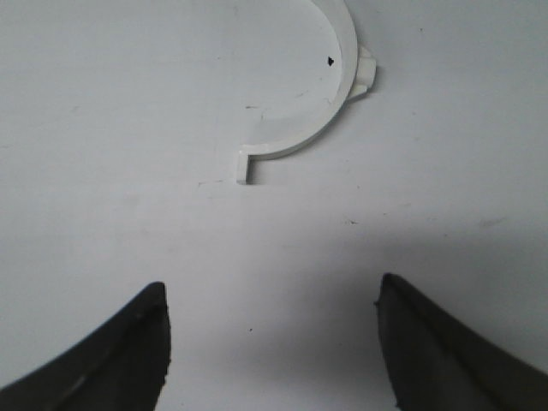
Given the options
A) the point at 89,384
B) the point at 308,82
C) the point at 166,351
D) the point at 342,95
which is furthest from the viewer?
the point at 308,82

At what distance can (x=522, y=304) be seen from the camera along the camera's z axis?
254 millimetres

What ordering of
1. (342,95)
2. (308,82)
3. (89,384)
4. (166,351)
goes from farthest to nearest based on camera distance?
1. (308,82)
2. (342,95)
3. (166,351)
4. (89,384)

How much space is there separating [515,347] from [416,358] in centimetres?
20.5

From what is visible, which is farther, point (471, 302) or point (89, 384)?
point (471, 302)

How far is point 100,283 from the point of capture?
256 mm

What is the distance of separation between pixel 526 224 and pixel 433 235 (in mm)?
57

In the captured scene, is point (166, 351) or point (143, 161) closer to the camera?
point (166, 351)

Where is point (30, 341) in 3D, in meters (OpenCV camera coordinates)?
(-0.143, 0.086, 0.253)

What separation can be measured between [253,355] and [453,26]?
0.24 meters

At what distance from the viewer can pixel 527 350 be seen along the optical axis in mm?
252

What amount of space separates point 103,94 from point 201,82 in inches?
2.45

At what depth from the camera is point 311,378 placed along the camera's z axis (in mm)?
250

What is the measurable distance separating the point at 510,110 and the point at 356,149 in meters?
0.10

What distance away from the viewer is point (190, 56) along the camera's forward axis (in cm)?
27.1

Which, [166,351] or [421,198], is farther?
[421,198]

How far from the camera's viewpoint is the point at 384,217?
26.0 cm

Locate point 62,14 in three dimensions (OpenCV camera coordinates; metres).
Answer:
(-0.134, -0.116, 0.273)

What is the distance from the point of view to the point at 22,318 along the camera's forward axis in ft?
0.83

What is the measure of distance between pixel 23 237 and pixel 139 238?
0.07m

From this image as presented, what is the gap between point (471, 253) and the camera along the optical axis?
258 mm

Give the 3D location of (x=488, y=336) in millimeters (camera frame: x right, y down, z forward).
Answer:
(129, 83, 253)

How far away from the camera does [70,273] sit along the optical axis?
256mm
